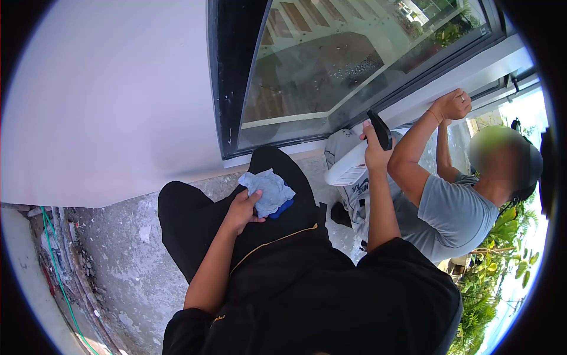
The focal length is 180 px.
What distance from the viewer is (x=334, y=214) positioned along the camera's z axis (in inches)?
34.87

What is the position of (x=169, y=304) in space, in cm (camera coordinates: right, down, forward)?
(-53.5, 64.8, 61.4)

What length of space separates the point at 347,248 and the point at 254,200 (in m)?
0.718

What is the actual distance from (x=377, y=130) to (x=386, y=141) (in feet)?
0.104

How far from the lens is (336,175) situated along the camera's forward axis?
1.592 ft

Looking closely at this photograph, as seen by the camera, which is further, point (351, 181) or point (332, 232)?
point (332, 232)

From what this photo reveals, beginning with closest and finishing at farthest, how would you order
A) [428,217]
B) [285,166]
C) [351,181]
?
[428,217]
[351,181]
[285,166]

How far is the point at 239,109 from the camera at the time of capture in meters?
0.309

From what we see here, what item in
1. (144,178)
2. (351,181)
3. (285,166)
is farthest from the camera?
(144,178)

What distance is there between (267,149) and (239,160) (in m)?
0.111

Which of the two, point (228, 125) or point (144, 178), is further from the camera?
point (144, 178)

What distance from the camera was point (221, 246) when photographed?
36.6 cm

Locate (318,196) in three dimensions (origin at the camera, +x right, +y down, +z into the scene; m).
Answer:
(0.205, 0.110, 0.871)

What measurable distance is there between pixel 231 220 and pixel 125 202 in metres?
0.653

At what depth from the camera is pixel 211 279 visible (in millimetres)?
326

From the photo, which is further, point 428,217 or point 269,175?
point 269,175

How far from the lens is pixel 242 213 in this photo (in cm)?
40.7

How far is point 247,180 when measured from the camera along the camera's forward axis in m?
0.470

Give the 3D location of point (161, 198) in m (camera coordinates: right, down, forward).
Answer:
(-0.331, 0.071, 0.447)

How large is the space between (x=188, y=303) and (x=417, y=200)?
1.898 ft

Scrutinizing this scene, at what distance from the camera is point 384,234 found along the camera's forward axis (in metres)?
0.330

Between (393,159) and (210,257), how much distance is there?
19.27 inches

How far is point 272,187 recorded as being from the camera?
1.629ft
